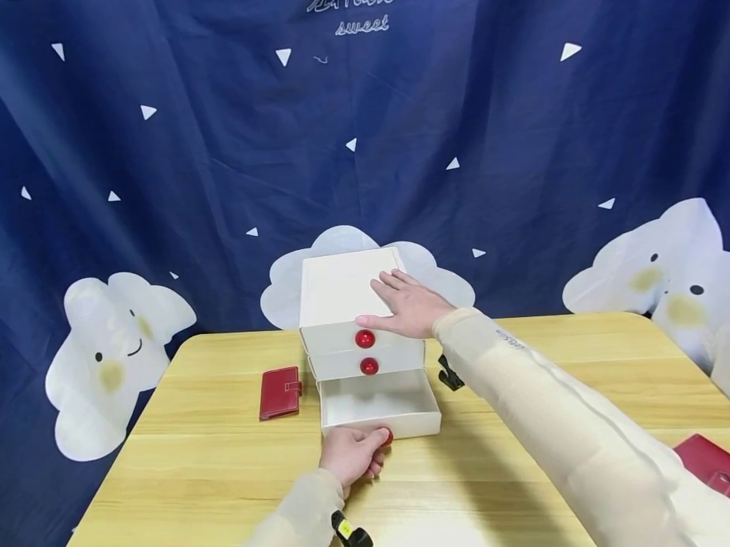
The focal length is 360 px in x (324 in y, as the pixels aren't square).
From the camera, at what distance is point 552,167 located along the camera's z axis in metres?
0.615

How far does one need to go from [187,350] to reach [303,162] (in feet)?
1.781

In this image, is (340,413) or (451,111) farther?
(340,413)

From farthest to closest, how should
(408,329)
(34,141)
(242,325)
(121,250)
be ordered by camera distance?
(242,325)
(121,250)
(34,141)
(408,329)

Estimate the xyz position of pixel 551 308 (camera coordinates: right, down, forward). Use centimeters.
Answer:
(38.3, 8.2, 78.6)

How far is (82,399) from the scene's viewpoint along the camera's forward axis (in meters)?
0.542

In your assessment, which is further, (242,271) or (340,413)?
(242,271)

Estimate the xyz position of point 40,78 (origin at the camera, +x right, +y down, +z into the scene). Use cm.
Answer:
(-48.3, -32.4, 49.9)

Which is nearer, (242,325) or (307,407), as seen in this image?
(307,407)

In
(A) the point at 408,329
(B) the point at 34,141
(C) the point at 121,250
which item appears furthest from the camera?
(C) the point at 121,250

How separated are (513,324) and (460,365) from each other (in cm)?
44.3

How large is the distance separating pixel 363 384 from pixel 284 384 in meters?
0.149

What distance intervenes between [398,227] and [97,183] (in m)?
0.555

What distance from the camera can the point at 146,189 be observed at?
621 mm

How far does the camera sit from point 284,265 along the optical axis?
0.755 m

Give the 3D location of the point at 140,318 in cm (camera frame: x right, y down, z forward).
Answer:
(-46.6, 10.5, 71.4)

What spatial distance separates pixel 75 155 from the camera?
571mm

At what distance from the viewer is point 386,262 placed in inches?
25.23

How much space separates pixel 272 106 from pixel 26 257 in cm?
44.1

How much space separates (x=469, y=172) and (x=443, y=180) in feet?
0.146

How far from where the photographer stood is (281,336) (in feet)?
2.668

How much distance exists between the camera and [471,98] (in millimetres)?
561

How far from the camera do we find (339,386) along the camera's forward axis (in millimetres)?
679
